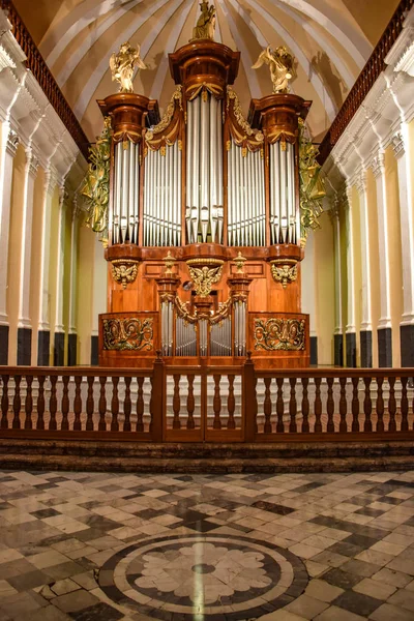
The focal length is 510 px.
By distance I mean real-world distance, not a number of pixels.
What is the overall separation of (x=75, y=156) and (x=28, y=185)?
2.00 m

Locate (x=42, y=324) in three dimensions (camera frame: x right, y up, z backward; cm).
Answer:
(-281, -24, -883)

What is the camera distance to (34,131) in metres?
8.05

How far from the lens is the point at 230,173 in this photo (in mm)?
8547

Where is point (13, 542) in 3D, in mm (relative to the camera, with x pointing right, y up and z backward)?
(-1019, -1227, -2717)

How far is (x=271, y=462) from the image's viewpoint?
14.4ft

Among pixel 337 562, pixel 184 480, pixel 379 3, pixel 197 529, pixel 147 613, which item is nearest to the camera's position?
pixel 147 613

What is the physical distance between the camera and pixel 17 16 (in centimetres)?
705

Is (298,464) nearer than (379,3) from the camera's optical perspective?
Yes

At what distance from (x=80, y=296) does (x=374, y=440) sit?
7964mm

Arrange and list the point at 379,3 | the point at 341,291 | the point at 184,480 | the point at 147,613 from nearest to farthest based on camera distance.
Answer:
the point at 147,613 → the point at 184,480 → the point at 379,3 → the point at 341,291

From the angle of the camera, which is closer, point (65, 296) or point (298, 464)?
point (298, 464)

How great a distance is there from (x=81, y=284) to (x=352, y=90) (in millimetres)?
6615

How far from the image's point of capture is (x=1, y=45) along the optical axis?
6145 millimetres

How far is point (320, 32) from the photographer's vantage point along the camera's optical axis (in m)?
9.88

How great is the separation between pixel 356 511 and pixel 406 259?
4.67 meters

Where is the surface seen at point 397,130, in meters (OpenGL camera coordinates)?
(2.72, 2.56, -7.34)

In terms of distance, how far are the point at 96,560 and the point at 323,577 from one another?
1.08 meters

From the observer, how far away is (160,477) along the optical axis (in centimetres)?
415

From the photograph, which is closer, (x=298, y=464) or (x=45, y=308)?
(x=298, y=464)

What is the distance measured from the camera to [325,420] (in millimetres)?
5820

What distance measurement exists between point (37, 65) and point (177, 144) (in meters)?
2.44

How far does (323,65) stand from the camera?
10.4 meters
